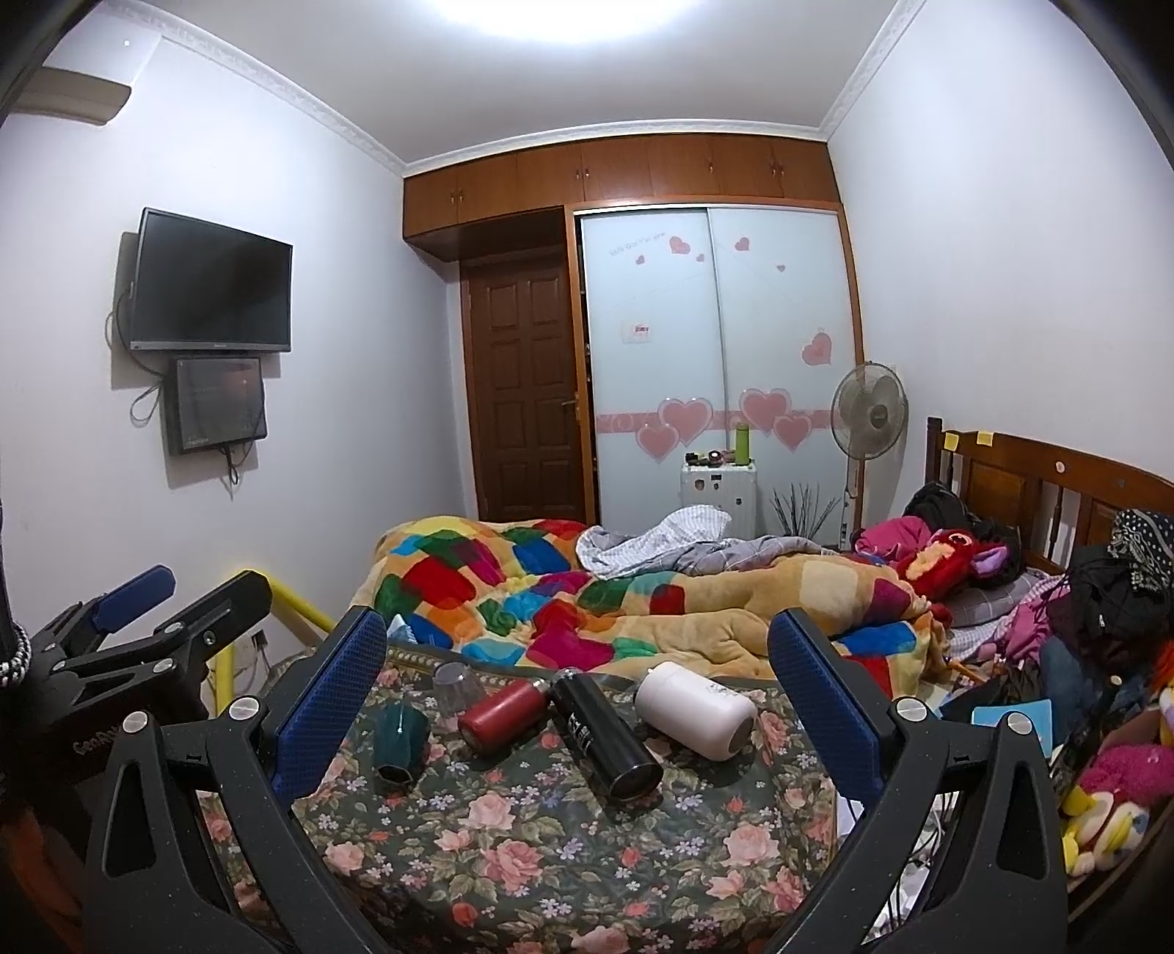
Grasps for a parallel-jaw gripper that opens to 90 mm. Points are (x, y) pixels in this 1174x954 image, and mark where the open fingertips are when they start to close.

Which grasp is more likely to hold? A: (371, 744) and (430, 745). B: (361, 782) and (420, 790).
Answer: A

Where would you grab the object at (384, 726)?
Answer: [[370, 745], [429, 746]]

